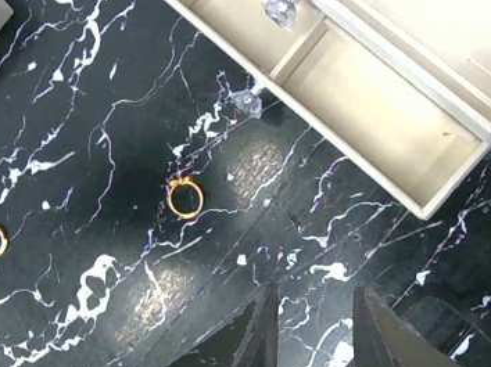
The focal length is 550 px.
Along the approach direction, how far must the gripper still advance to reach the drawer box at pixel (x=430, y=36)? 130mm.
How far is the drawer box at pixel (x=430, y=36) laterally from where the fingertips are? Right: 49mm.
